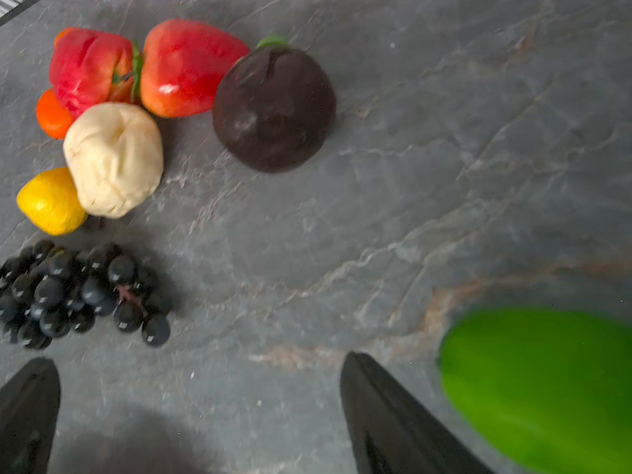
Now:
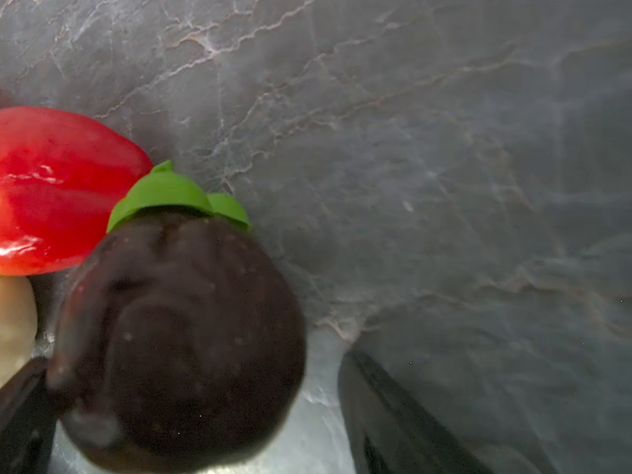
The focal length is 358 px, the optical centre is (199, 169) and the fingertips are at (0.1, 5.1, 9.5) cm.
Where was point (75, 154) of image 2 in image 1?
[213, 40]
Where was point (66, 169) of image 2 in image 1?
[209, 46]
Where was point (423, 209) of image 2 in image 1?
[399, 45]
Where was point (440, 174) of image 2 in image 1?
[407, 27]
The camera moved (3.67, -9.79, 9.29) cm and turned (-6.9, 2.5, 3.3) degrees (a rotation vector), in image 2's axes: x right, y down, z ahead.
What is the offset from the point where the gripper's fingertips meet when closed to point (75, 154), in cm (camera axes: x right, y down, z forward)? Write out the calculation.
Match in image 1: (213, 40)
Lens distortion: small, but non-square pixels can throw off triangulation
Depth by eye ≈ 12.0 cm
Right of the camera = (x - centre x) * depth / focal length = (75 - 199) * 12.0 / 358 = -4.2 cm
Down from the camera = (y - centre y) * depth / focal length = (154 - 169) * 12.0 / 358 = -0.5 cm
From the fingertips = (right, down, depth) - fingertips = (-4.2, -0.5, 12.0) - (0.1, 5.1, 9.5) = (-4.3, -5.6, 2.5) cm
Is that point where the fingertips would close? no
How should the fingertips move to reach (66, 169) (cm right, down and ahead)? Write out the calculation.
Match in image 1: (209, 46)
Lens distortion: small, but non-square pixels can throw off triangulation
Depth by eye ≈ 11.8 cm
Right of the camera = (x - centre x) * depth / focal length = (66 - 199) * 11.8 / 358 = -4.4 cm
Down from the camera = (y - centre y) * depth / focal length = (169 - 169) * 11.8 / 358 = 0.0 cm
From the fingertips = (right, down, depth) - fingertips = (-4.4, 0.0, 11.8) - (0.1, 5.1, 9.5) = (-4.5, -5.1, 2.3) cm
Is that point where the fingertips would close? no
